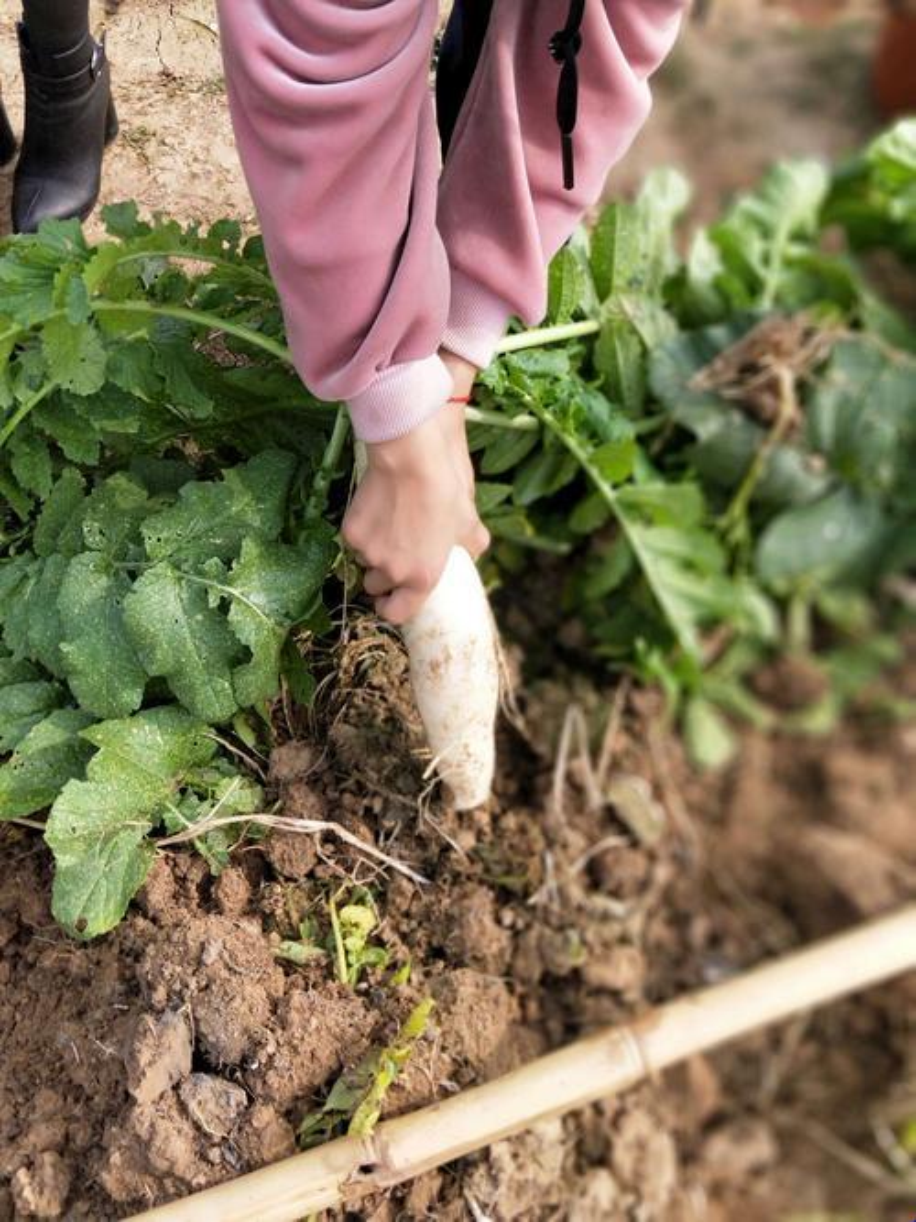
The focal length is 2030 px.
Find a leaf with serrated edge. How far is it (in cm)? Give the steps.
Position in the image: (118, 812)
Edges: (65, 926), (169, 706)
Size in pixels = √((169 - 65)² + (926 - 706)²) = 243 px
Actual size ≈ 15.5 cm
Distance from the camera = focal length × actual size / size in pixels = 2030 × 15.5 / 243 = 129.5 cm
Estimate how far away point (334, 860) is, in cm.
135.5
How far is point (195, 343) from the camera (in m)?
1.35
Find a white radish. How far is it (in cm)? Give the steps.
Position in the image: (455, 676)
Edges: (359, 442), (477, 805)
Size in pixels = √((477 - 359)² + (805 - 442)²) = 382 px
Actual size ≈ 25.1 cm
Distance from the camera = focal length × actual size / size in pixels = 2030 × 25.1 / 382 = 133.4 cm
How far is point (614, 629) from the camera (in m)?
1.60
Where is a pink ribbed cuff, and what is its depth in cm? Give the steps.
Position in the image: (400, 400)
Edges: (354, 429), (447, 370)
Size in pixels = √((447 - 354)² + (429 - 370)²) = 110 px
Actual size ≈ 6.1 cm
Distance from the camera = focal length × actual size / size in pixels = 2030 × 6.1 / 110 = 112.6 cm
